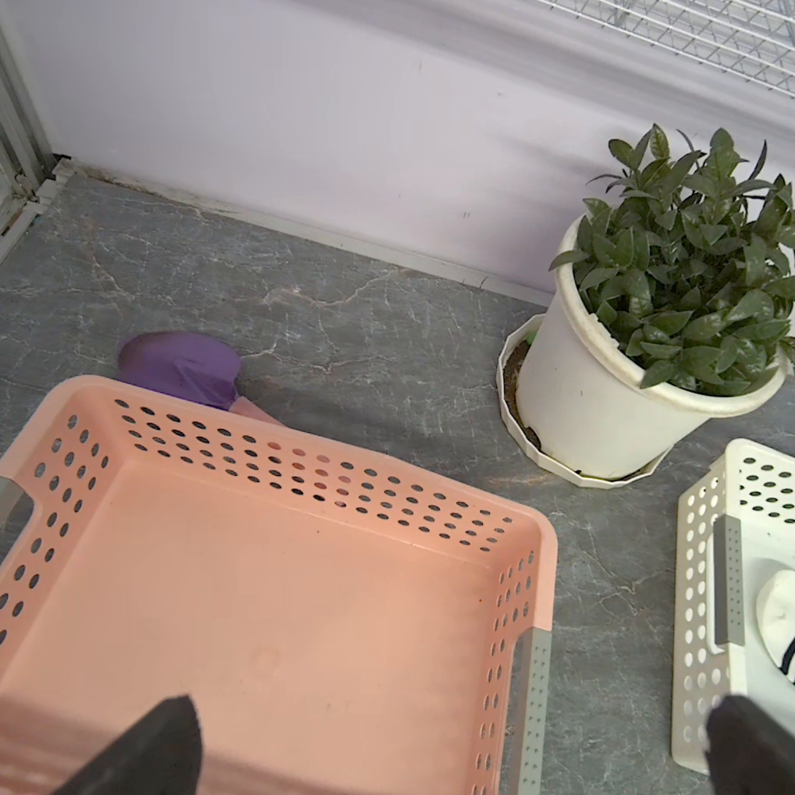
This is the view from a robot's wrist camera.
pink basket position in the image: [253, 601]
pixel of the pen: not in frame
